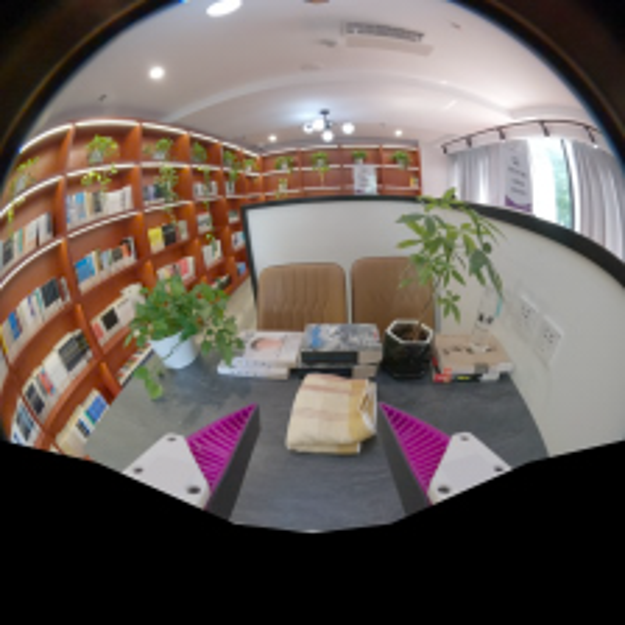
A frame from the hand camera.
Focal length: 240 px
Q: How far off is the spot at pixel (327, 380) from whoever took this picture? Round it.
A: The camera is 22 inches from the spot at pixel (327, 380).
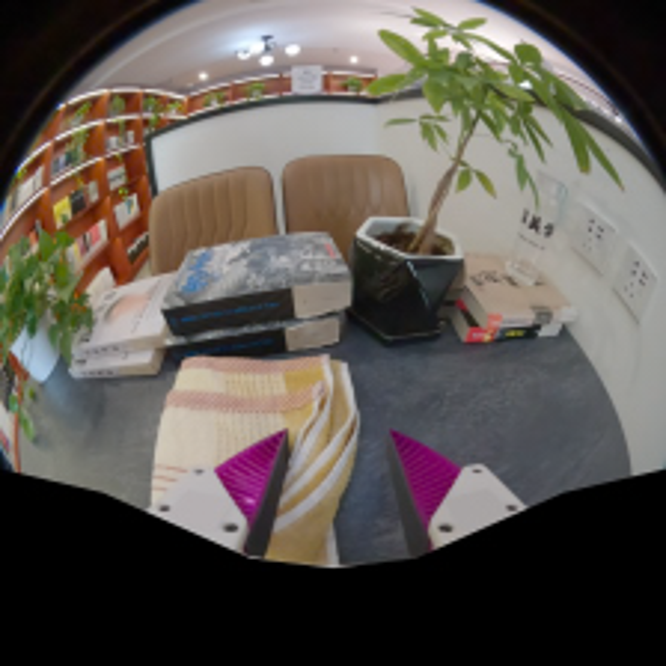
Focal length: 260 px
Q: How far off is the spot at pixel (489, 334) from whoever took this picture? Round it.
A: The camera is 11 inches from the spot at pixel (489, 334).
